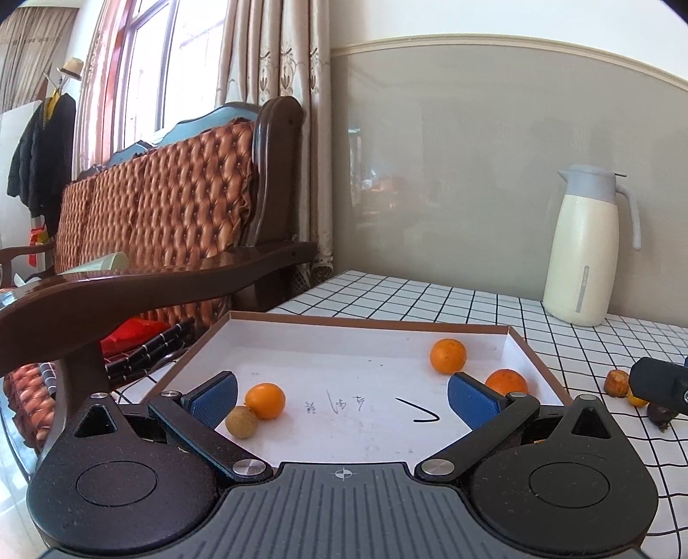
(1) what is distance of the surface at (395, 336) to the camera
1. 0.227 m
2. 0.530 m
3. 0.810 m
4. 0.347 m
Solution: 4.
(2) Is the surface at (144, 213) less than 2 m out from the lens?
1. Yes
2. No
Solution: 1.
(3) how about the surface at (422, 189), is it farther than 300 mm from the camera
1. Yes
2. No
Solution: 1.
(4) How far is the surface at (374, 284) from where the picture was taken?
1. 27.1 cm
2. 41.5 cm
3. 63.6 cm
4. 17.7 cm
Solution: 3.
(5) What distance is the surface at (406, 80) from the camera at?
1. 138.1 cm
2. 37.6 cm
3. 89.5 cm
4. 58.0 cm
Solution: 4.
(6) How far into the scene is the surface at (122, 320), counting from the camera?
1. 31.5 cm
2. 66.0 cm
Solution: 1.
